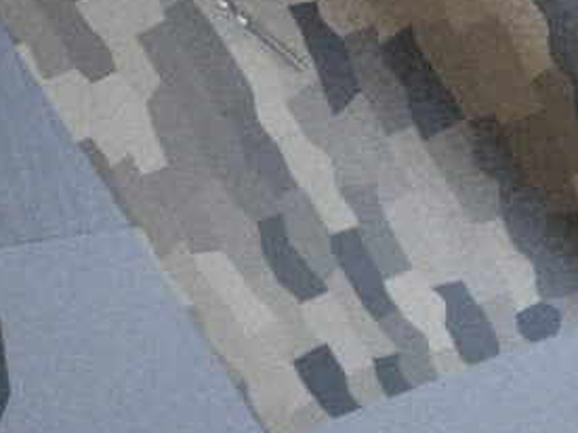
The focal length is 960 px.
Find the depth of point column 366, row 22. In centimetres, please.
34.6 cm

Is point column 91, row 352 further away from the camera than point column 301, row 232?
Yep

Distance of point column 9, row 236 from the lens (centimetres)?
39.0 cm

